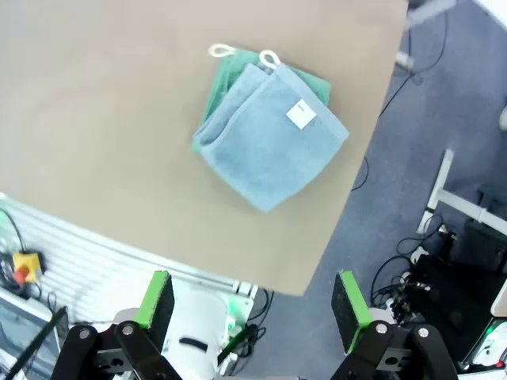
**Question:** Set the gripper width for the blue-grey towel @ x=273, y=138: how wide is it?
**Answer:** Approx. 180 mm.

**Question:** Estimate the camera's range to the mint green towel @ x=230, y=75.
**Answer:** Approx. 400 mm.

**Question:** Estimate depth: the blue-grey towel @ x=273, y=138.
**Answer:** Approx. 417 mm.

